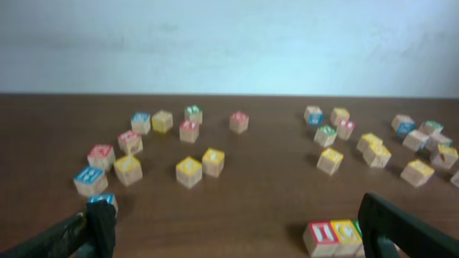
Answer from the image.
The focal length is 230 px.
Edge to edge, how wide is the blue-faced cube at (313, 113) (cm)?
About 4.1 centimetres, judging by the image.
